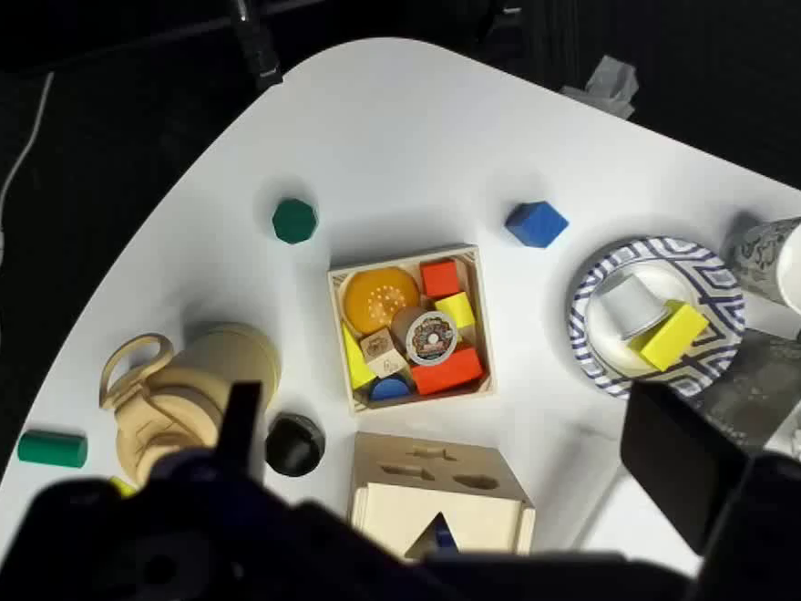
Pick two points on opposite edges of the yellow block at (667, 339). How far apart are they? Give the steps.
Physical size ≈ 6.2 cm
Endpoints: (648, 363), (695, 307)
Apparent size = √((695 - 648)² + (363 - 307)²) = 73 px
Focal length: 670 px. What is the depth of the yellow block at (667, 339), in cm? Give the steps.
Depth = focal length × physical size / apparent size = 670 × 6.2 / 73 = 56.9 cm
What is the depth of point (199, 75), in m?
1.311
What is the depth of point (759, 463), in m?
0.119
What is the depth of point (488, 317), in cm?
60.7
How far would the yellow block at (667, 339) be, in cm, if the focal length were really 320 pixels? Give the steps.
Depth = focal length × physical size / apparent size = 320 × 6.2 / 73 = 27.2 cm
